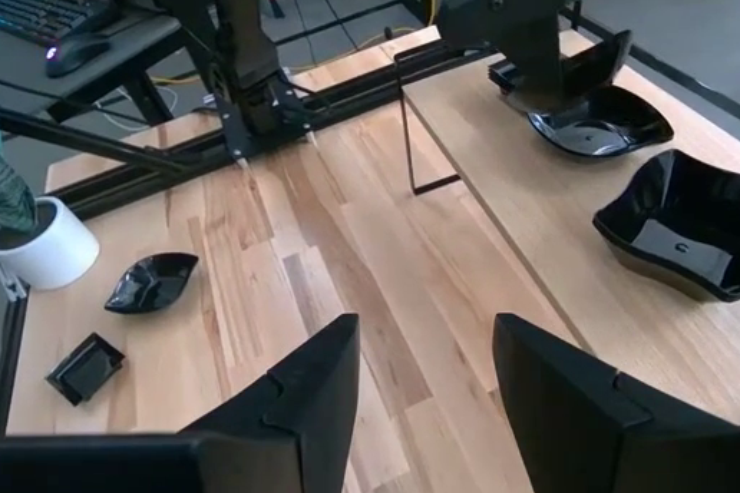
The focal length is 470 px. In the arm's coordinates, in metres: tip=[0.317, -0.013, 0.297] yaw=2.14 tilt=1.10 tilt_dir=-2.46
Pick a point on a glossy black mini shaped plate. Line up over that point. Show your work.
Glossy black mini shaped plate: at (697, 227)
Where the gripper would land: below the picture
Gap right in the picture ≈ 0.158 m
Gap up in the picture ≈ 0.151 m
Picture right, in the arm's axes = (cos(yaw), sin(yaw)) = (cos(2.14), sin(2.14)) = (-0.539, 0.842)
Picture up, in the arm's axes = (-sin(yaw), cos(yaw)) = (-0.842, -0.539)
Move = gap right * picture right + gap up * picture up = 0.158 * (-0.539, 0.842) + 0.151 * (-0.842, -0.539) = (-0.212, 0.052) m
New position = tip + move = (0.317, -0.013) + (-0.212, 0.052) = (0.105, 0.039) m
Length of the move = sqrt((-0.212)^2 + 0.052^2) = 0.218 m
Lined up already (within 0.02 m)? 0.218 >= 0.02, so no
